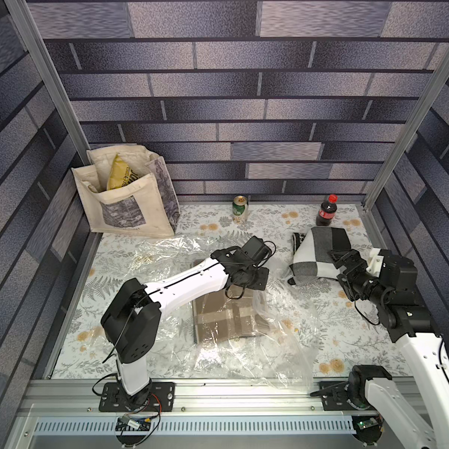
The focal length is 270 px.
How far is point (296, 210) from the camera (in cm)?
122.3
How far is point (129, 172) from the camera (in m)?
1.016
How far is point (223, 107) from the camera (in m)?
0.942
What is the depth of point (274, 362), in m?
0.815
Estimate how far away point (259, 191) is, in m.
1.239
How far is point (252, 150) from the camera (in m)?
1.075
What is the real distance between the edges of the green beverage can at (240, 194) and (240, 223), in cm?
12.0
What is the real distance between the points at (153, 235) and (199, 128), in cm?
45.8
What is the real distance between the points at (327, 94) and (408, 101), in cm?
27.9
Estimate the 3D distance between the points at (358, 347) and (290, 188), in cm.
68.0
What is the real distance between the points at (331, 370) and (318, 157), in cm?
77.2
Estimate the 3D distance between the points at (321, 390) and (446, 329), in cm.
43.8
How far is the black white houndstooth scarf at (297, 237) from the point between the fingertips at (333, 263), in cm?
28.7
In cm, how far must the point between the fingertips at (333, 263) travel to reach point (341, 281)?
5.6
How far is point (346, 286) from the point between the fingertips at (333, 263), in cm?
9.0
